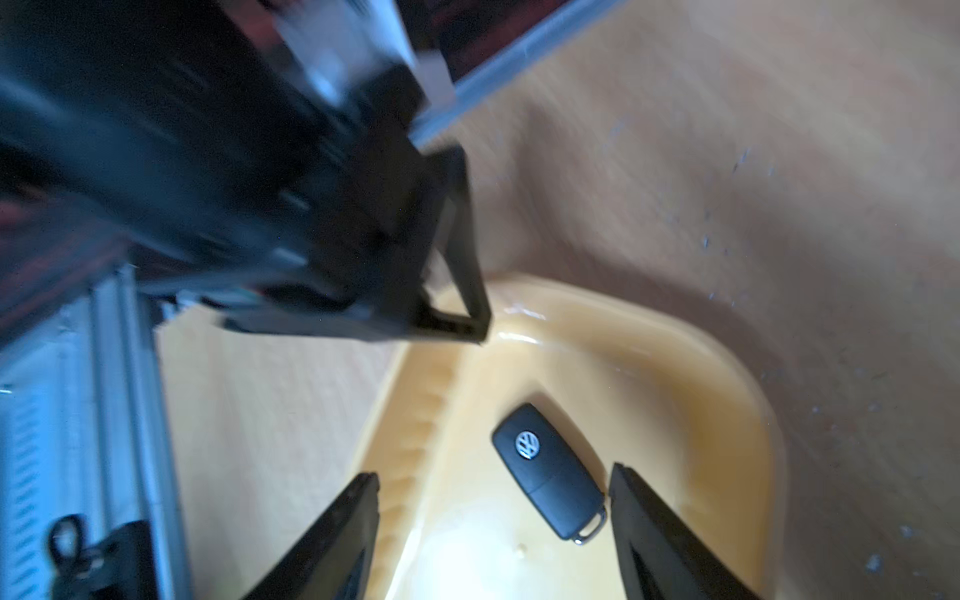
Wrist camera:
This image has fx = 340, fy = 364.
Say whether the car key at <550, 470> is left of the gripper. Write 1 for yes and 0 for no.
0
How far off is the car key at <550, 470> from whoever took this picture?
That's 179 millimetres.
